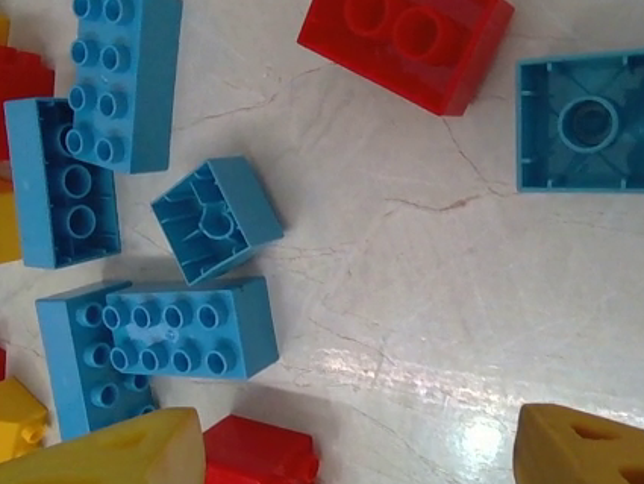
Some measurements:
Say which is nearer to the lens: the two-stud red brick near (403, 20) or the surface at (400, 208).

The two-stud red brick near (403, 20).

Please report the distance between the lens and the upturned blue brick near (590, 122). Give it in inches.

Around 5.4 in.

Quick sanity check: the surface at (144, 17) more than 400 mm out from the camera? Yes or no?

No.

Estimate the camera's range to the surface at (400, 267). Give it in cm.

Around 18.7 cm.

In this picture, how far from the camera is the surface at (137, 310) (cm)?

Around 22.1 cm.

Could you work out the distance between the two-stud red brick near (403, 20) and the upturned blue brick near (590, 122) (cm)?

Around 5.3 cm.

